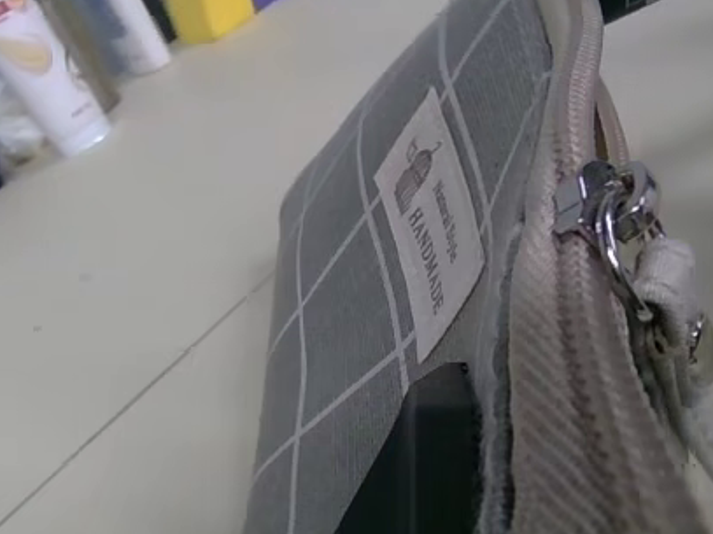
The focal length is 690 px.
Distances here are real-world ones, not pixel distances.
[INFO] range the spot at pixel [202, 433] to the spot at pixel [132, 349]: 6.5 cm.
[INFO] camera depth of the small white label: 13.2 cm.
